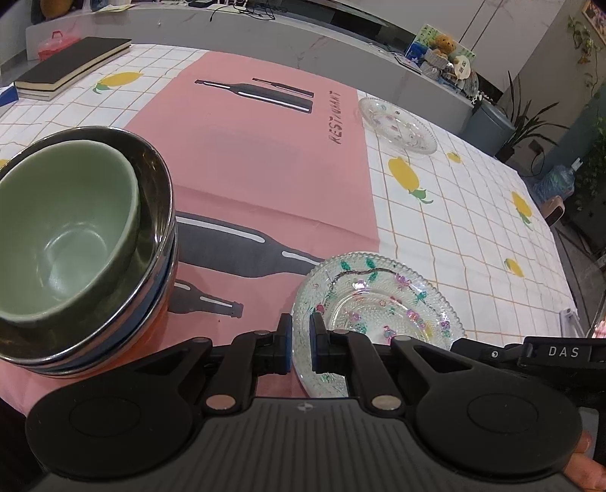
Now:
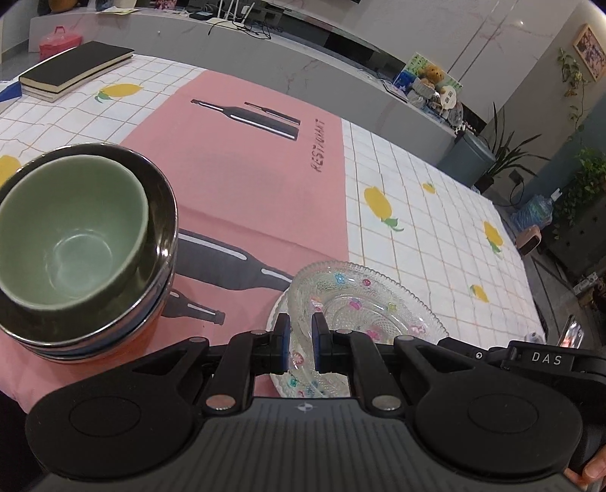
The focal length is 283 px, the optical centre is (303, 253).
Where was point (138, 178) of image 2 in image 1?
[127, 158]
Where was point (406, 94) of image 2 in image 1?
[419, 65]
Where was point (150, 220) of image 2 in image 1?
[143, 205]
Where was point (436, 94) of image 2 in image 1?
[450, 64]
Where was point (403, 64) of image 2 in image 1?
[414, 36]
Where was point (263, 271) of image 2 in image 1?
[284, 254]
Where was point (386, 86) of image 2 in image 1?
[398, 58]
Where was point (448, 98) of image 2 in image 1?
[462, 68]
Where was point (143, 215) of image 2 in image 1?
[132, 199]
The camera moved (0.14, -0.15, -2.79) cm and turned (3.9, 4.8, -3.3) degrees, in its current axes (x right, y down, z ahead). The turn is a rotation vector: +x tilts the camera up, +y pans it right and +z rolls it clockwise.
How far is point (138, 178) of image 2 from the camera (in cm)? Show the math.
In image 1: (127, 158)
Lens distortion: too large to triangulate
Depth ~ 13.7 cm
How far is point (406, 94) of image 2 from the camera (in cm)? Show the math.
In image 1: (419, 65)
Lens distortion: too large to triangulate
Depth ~ 144.7 cm
